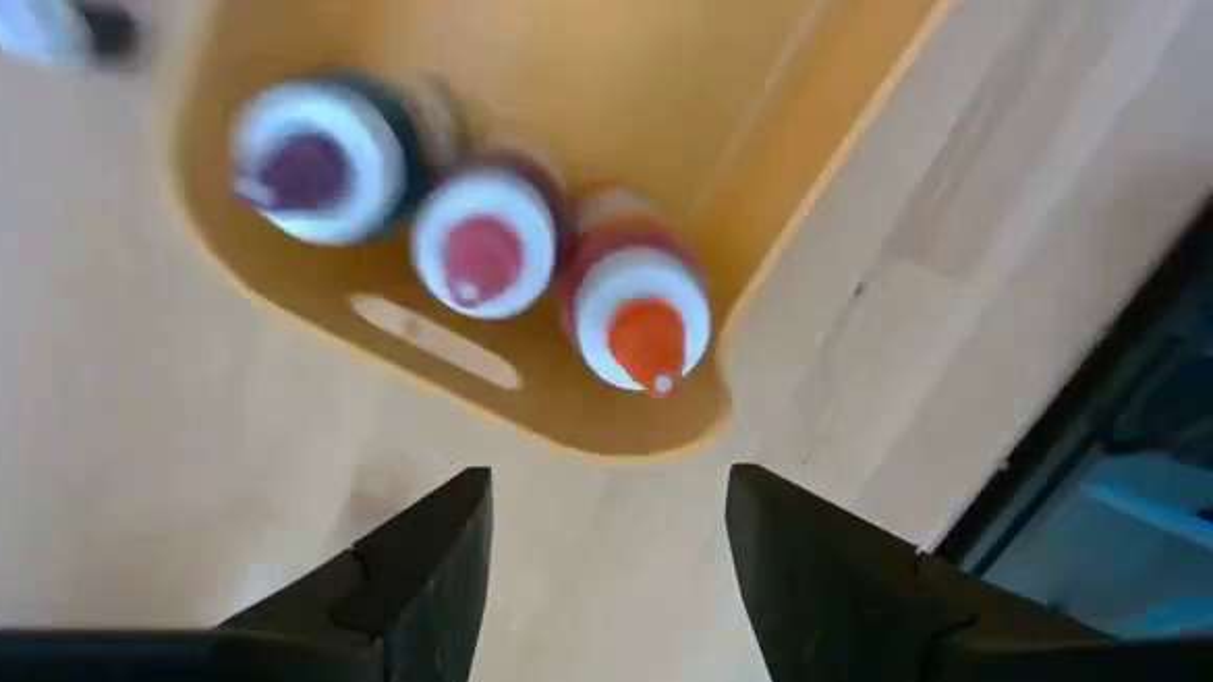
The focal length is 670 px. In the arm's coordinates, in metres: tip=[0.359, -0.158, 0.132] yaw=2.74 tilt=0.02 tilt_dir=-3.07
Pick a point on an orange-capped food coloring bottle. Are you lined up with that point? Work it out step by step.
Orange-capped food coloring bottle: at (629, 282)
Going straight down, the gripper lands at: (577, 306)
Offset right in the image ≈ 0.005 m
Offset up in the image ≈ 0.028 m
Image right, in the arm's axes = (cos(yaw), sin(yaw)) = (cos(2.74), sin(2.74)) = (-0.920, 0.391)
Image up, in the arm's axes = (-sin(yaw), cos(yaw)) = (-0.391, -0.920)
Move = offset right × image right + offset up × image up = 0.005 × (-0.920, 0.391) + 0.028 × (-0.391, -0.920) = (-0.016, -0.024) m
Goal = tip + move = (0.359, -0.158) + (-0.016, -0.024) = (0.343, -0.182) m
Length of the move = √((-0.016)² + (-0.024)²) = 0.029 m
Lined up (within 0.02 m)? 0.029 ≥ 0.02, so no
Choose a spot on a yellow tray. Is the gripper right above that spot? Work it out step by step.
Yellow tray: at (699, 100)
Going straight down, the gripper lands at: (577, 306)
Offset right in the image ≈ 0.037 m
Offset up in the image ≈ 0.068 m
Image right, in the arm's axes = (cos(yaw), sin(yaw)) = (cos(2.74), sin(2.74)) = (-0.920, 0.391)
Image up, in the arm's axes = (-sin(yaw), cos(yaw)) = (-0.391, -0.920)
Move = offset right × image right + offset up × image up = 0.037 × (-0.920, 0.391) + 0.068 × (-0.391, -0.920) = (-0.061, -0.048) m
Goal = tip + move = (0.359, -0.158) + (-0.061, -0.048) = (0.298, -0.206) m
Length of the move = √((-0.061)² + (-0.048)²) = 0.078 m
Lined up (within 0.02 m)? 0.078 ≥ 0.02, so no
